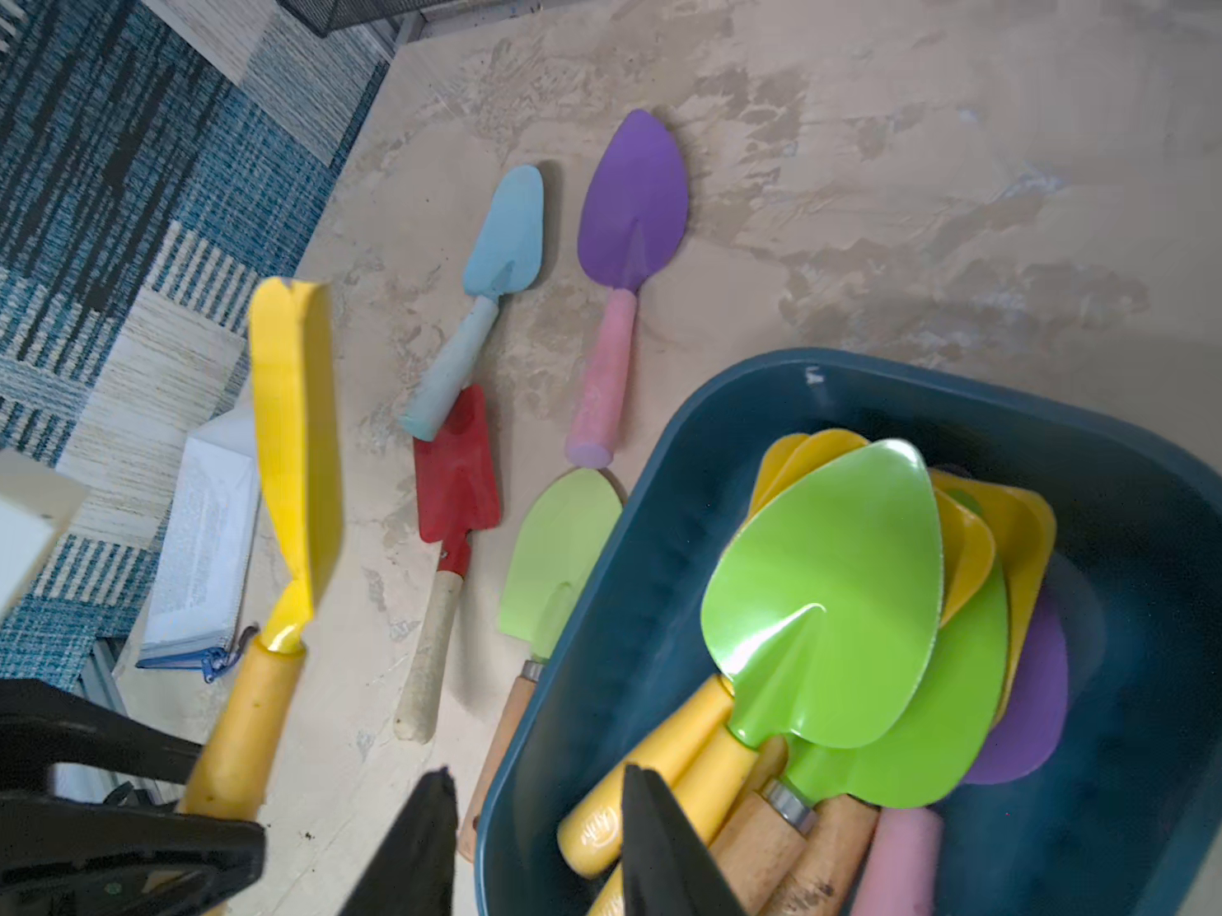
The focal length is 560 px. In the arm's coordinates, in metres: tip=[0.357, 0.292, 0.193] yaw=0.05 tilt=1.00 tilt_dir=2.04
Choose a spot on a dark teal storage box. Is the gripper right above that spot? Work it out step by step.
Dark teal storage box: pixel (1166, 598)
Going straight down, the gripper lands at: (739, 777)
Error right in the image ~ 0.128 m
Error up in the image ~ 0.048 m
Image right, in the arm's axes = (cos(yaw), sin(yaw)) = (cos(0.05), sin(0.05)) = (0.999, 0.050)
Image up, in the arm's axes = (-sin(yaw), cos(yaw)) = (-0.050, 0.999)
Move = error right * image right + error up * image up = 0.128 * (0.999, 0.050) + 0.048 * (-0.050, 0.999) = (0.125, 0.054) m
Target = tip + move = (0.357, 0.292) + (0.125, 0.054) = (0.482, 0.346) m
Length of the move = sqrt(0.125**2 + 0.054**2) = 0.136 m
Lined up (within 0.02 m)? 0.136 >= 0.02, so no
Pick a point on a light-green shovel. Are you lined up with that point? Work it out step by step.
Light-green shovel: pixel (562, 547)
Going straight down, the gripper lands at: (739, 777)
Error right in the image ~ -0.090 m
Error up in the image ~ 0.106 m
Image right, in the arm's axes = (cos(yaw), sin(yaw)) = (cos(0.05), sin(0.05)) = (0.999, 0.050)
Image up, in the arm's axes = (-sin(yaw), cos(yaw)) = (-0.050, 0.999)
Move = error right * image right + error up * image up = -0.090 * (0.999, 0.050) + 0.106 * (-0.050, 0.999) = (-0.095, 0.101) m
Target = tip + move = (0.357, 0.292) + (-0.095, 0.101) = (0.262, 0.393) m
Length of the move = sqrt((-0.095)**2 + 0.101**2) = 0.139 m
Lined up (within 0.02 m)? 0.139 >= 0.02, so no
